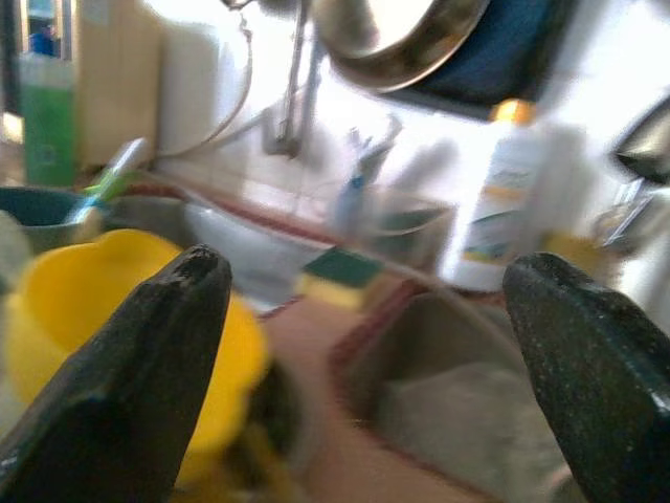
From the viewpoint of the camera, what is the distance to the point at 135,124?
75.1 centimetres

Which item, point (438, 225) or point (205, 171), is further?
point (205, 171)

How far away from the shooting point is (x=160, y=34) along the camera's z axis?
0.750 m

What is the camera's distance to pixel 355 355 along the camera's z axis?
1.194 ft

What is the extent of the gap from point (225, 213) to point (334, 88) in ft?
0.863

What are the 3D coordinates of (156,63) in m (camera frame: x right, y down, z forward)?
(-0.328, -0.330, 0.760)

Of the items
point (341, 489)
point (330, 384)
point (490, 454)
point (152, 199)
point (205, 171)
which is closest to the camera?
point (341, 489)

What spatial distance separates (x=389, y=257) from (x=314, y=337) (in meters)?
0.215

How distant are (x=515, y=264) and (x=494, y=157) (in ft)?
1.404

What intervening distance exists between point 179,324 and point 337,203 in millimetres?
557

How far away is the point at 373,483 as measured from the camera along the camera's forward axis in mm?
221

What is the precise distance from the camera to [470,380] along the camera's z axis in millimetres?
474

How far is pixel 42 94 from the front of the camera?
1.862ft

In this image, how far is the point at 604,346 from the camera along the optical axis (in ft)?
0.214

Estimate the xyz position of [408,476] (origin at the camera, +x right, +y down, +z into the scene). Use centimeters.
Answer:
(4.0, 12.7, 23.0)

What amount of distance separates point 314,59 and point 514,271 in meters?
0.650

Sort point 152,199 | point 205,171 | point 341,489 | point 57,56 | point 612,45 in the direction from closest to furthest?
point 341,489, point 612,45, point 57,56, point 152,199, point 205,171

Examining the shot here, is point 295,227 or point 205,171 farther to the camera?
point 205,171

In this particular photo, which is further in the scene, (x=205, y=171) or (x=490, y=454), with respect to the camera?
(x=205, y=171)

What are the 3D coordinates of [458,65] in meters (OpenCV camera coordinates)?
(0.153, -0.227, 0.530)

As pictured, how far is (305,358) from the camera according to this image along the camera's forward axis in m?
0.321

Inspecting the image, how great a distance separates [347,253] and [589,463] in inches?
16.79

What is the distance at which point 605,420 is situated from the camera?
66 millimetres
